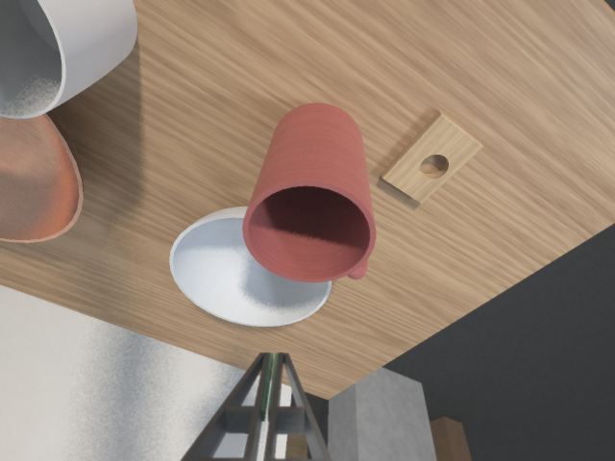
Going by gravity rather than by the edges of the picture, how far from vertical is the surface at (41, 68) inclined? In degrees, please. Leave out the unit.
5

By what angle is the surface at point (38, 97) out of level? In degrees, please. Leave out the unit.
88

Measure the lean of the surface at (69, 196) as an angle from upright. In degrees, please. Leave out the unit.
45

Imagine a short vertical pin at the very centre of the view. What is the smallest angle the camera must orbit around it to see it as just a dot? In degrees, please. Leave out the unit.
40

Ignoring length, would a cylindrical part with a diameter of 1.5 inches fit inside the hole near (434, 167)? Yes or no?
No.

